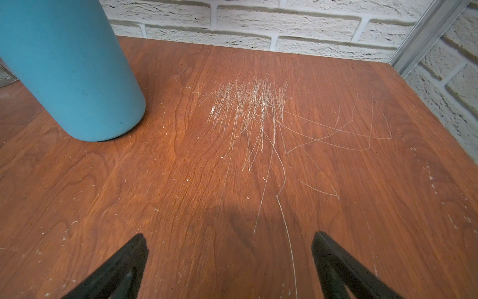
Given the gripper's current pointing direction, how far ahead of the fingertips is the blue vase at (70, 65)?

Still 0.103 meters.

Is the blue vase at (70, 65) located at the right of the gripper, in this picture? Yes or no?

No

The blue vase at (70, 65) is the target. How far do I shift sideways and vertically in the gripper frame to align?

It's 0.148 meters to the left and 0.082 meters up.

